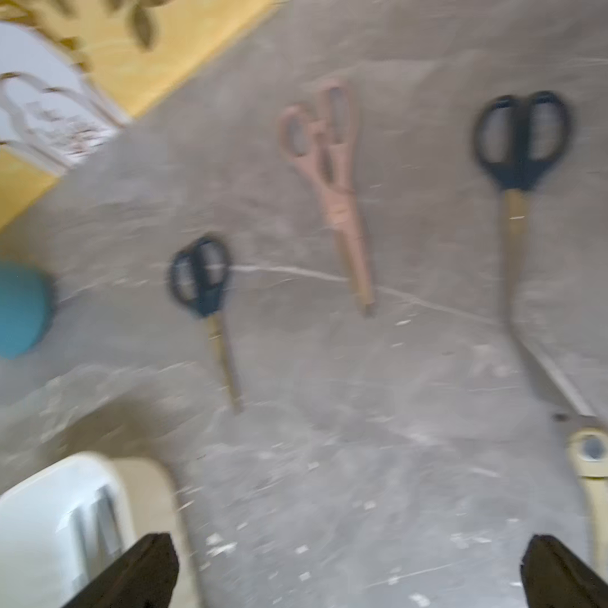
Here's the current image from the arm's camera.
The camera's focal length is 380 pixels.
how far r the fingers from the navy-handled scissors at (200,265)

12.6 inches

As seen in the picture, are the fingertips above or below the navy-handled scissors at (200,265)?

below

